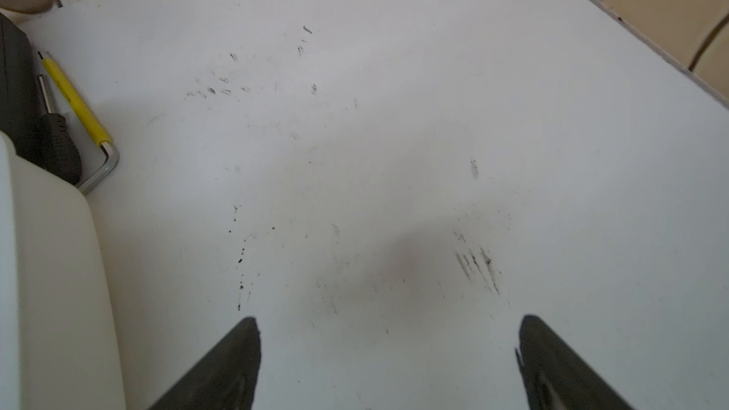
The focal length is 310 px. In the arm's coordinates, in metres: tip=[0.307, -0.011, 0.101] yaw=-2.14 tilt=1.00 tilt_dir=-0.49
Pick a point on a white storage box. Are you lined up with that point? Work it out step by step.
White storage box: pixel (27, 375)
Where the gripper would land if lowered straight down: (407, 346)
Error right in the image ≈ -0.144 m
Error up in the image ≈ -0.012 m
Image right, in the arm's axes = (cos(yaw), sin(yaw)) = (cos(-2.14), sin(-2.14)) = (-0.539, -0.842)
Image up, in the arm's axes = (-sin(yaw), cos(yaw)) = (0.842, -0.539)
Move = error right · image right + error up · image up = -0.144 · (-0.539, -0.842) + (-0.012) · (0.842, -0.539) = (0.068, 0.128) m
Target = tip + move = (0.307, -0.011) + (0.068, 0.128) = (0.375, 0.117) m
Distance to move = √(0.068² + 0.128²) = 0.145 m
Lined up (within 0.02 m)? 0.145 ≥ 0.02, so no
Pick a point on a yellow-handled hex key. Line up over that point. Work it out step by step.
Yellow-handled hex key: pixel (92, 125)
Where the gripper would land if lowered straight down: (407, 346)
Error right in the image ≈ -0.257 m
Error up in the image ≈ 0.146 m
Image right, in the arm's axes = (cos(yaw), sin(yaw)) = (cos(-2.14), sin(-2.14)) = (-0.539, -0.842)
Image up, in the arm's axes = (-sin(yaw), cos(yaw)) = (0.842, -0.539)
Move = error right · image right + error up · image up = -0.257 · (-0.539, -0.842) + 0.146 · (0.842, -0.539) = (0.261, 0.138) m
Target = tip + move = (0.307, -0.011) + (0.261, 0.138) = (0.568, 0.127) m
Distance to move = √(0.261² + 0.138²) = 0.295 m
Lined up already (within 0.02 m)? 0.295 ≥ 0.02, so no
